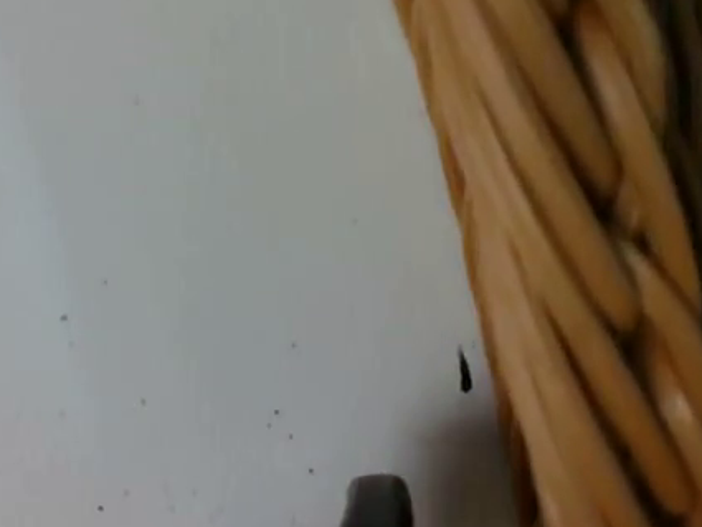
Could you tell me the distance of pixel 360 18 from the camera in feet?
0.455

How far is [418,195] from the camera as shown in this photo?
0.142 metres

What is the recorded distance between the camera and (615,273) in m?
0.102

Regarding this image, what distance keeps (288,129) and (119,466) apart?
0.049m

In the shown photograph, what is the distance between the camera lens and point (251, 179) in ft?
0.440

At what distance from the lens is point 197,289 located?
0.432ft

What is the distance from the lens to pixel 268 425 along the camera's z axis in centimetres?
13.5

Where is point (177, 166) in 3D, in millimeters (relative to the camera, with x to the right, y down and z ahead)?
(-22, -13, 130)

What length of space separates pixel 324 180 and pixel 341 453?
0.037 m

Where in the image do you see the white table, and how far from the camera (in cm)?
[101, 205], 12.7 cm

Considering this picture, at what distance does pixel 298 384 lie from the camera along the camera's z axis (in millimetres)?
137

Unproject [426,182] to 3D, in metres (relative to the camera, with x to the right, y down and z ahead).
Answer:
(0.011, -0.011, 0.143)

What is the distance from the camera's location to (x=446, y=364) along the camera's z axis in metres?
0.144

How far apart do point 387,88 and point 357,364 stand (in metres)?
0.039
